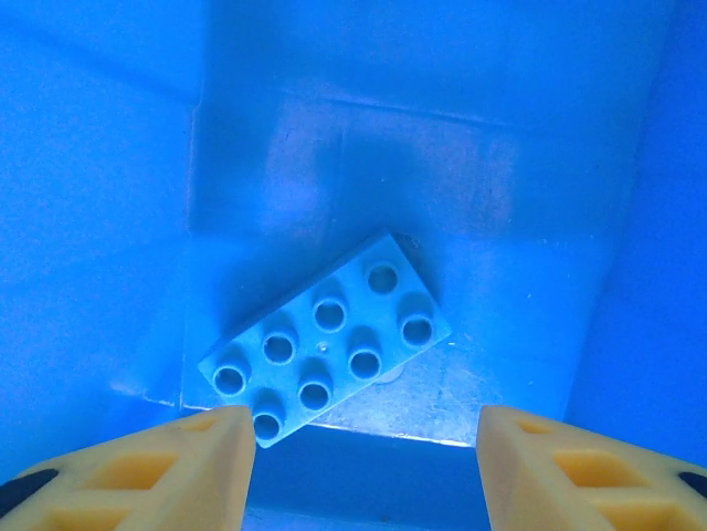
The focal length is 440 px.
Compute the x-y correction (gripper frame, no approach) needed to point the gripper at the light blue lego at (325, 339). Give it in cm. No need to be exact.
Left: 1 centimetre; up: 1 centimetre

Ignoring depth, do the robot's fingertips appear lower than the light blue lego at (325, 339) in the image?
Yes

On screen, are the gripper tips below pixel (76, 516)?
No

